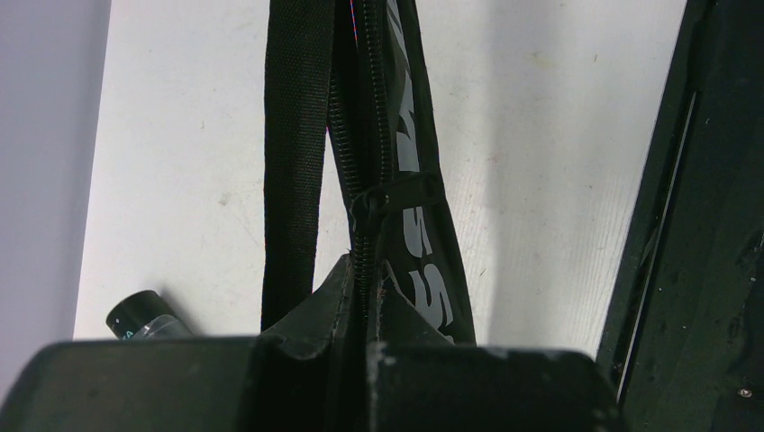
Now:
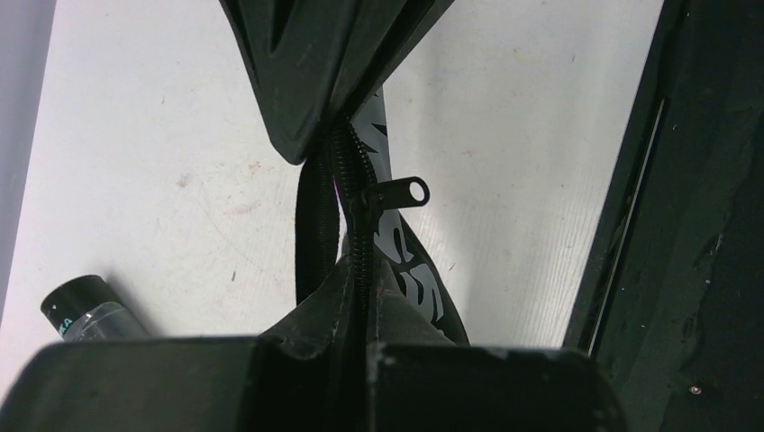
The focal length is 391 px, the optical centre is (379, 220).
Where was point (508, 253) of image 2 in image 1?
[538, 256]
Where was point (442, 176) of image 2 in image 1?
[469, 183]
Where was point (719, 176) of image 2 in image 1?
[760, 169]
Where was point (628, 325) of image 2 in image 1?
[667, 326]
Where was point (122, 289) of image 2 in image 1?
[174, 302]
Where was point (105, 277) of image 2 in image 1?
[160, 292]
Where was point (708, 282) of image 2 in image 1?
[753, 279]
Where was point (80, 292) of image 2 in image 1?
[139, 307]
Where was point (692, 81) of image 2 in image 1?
[725, 72]
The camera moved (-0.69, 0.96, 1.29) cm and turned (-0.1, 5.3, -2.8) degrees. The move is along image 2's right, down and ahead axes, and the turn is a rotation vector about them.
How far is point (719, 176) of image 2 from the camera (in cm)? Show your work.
In image 1: (760, 169)
Lens distortion: small
Without the rotation = (760, 169) rotated by (0.1, -5.3, 2.8) degrees = (697, 189)
Disparity in x = 697 - 719 = -22 px
Pixels from centre = 697 - 379 = 318 px
Depth = (focal length * move right - pixels from centre * move ahead) / disparity = (391 * (-0.69) - 318 * 1.29) / (-22) = (-269.79 - 410.22) / (-22) = -680.01 / (-22) = 30.9 cm
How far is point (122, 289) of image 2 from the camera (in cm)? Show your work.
In image 1: (174, 302)
Lens distortion: small
Without the rotation = (174, 302) rotated by (0.1, -5.3, 2.8) degrees = (121, 294)
Disparity in y = 294 - 289 = 5 px, too small to triangulate
Estimated depth: about 48.8 cm
